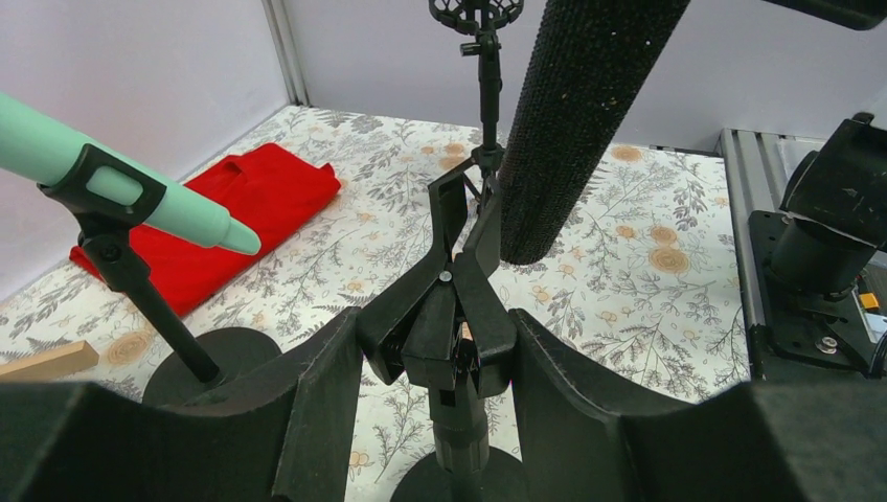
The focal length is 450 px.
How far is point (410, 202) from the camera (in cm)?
56.2
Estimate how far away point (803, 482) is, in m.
0.03
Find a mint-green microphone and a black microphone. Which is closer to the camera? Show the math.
Mint-green microphone: at (41, 145), depth ~ 22.2 cm
Black microphone: at (601, 39), depth ~ 13.1 cm
Compare the depths: 13.1 < 22.2
Answer: black microphone
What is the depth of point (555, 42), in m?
0.14
